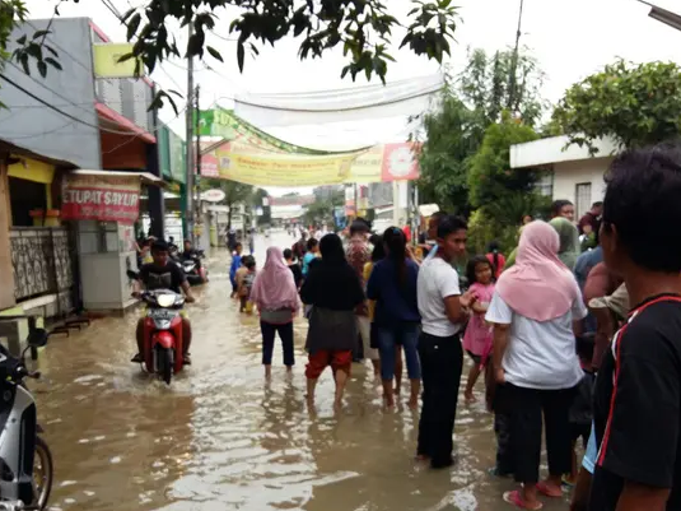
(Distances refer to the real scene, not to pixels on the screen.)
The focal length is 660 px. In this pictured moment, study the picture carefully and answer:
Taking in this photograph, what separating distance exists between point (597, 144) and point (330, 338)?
10213 millimetres

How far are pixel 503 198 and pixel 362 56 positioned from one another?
12.5 metres

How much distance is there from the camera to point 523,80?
66.0 feet

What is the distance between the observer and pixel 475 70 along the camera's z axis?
781 inches

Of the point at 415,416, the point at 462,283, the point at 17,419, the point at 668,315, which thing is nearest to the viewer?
the point at 668,315

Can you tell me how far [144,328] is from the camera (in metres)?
7.44

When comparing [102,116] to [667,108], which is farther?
[102,116]

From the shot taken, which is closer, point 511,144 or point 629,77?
point 629,77

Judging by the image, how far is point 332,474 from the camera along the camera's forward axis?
471cm

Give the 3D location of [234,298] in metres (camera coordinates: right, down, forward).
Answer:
(-2.61, 1.07, 16.04)

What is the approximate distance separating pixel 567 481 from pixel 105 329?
29.6ft

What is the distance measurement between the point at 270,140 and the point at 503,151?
6675 millimetres

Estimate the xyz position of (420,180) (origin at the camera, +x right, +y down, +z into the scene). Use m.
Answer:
(2.43, -2.30, 20.42)

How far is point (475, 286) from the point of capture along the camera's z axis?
6223 millimetres

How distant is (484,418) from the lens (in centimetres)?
605

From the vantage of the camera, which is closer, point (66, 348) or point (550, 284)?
point (550, 284)

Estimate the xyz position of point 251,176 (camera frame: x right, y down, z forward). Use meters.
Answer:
(-2.68, -2.36, 19.52)

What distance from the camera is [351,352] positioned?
6.13 m

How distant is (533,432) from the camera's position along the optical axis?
400 cm

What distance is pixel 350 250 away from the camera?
8460mm

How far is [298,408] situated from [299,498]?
6.94 feet

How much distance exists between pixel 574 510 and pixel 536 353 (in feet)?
6.56

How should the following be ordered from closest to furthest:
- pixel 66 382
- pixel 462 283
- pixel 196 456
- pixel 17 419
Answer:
pixel 17 419 < pixel 196 456 < pixel 66 382 < pixel 462 283
